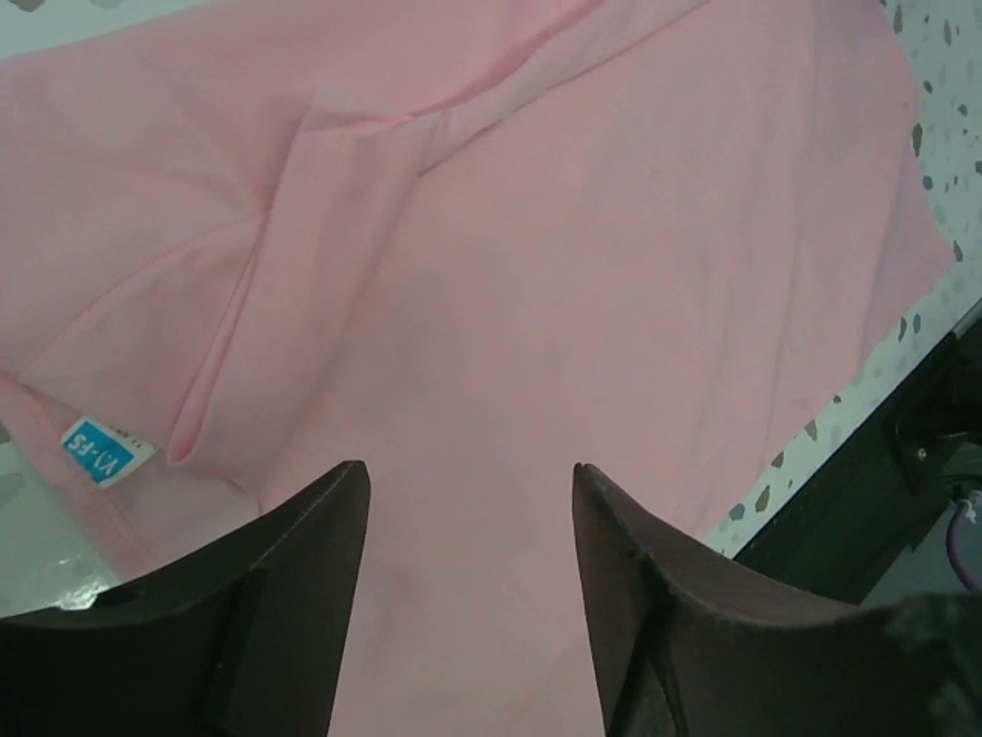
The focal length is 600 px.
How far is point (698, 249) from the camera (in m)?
0.35
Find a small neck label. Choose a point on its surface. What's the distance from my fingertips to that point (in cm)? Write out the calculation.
Where the fingertips would meet: pixel (467, 472), depth: about 14.8 cm
Small neck label: pixel (108, 452), depth: about 21.1 cm
Forward = object depth - fingertip depth = 21.1 - 14.8 = 6.3 cm
Right of the fingertips: about -13.2 cm
Down from the fingertips: about 0.4 cm
Total distance = sqrt(forward^2 + right^2 + down^2) = sqrt(6.3^2 + (-13.2)^2 + 0.4^2) = 14.6 cm
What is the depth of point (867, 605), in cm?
44.2
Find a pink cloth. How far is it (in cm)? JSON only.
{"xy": [476, 246], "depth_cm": 28.0}
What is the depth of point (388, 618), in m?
0.27
